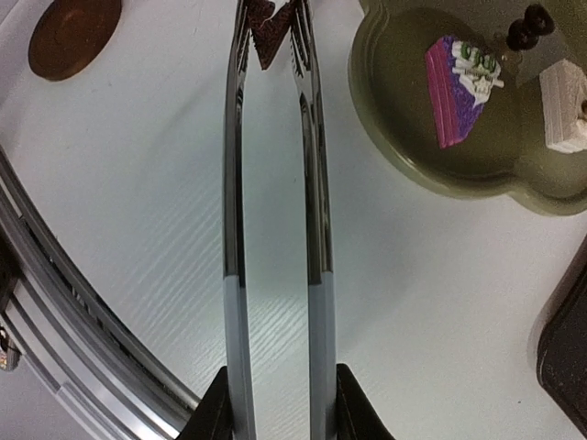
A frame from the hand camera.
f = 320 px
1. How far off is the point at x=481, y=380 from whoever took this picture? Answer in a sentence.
The z-distance from the camera to the point at x=481, y=380 is 19.5 centimetres.
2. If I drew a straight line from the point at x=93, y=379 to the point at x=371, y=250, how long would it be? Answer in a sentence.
As the crow flies, the point at x=93, y=379 to the point at x=371, y=250 is 24.5 centimetres.
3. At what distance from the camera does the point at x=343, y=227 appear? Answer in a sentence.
The distance from the camera to the point at x=343, y=227 is 20.1 centimetres.
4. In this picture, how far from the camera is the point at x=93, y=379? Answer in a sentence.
The photo places the point at x=93, y=379 at a depth of 20.6 centimetres.
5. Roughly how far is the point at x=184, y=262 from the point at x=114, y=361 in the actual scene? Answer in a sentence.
The distance of the point at x=184, y=262 from the point at x=114, y=361 is about 10.9 centimetres.
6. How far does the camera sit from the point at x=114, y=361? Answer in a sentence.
The distance between the lens and the point at x=114, y=361 is 21.1 centimetres.
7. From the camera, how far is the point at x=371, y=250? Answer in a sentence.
The point at x=371, y=250 appears at a camera distance of 20.0 centimetres.
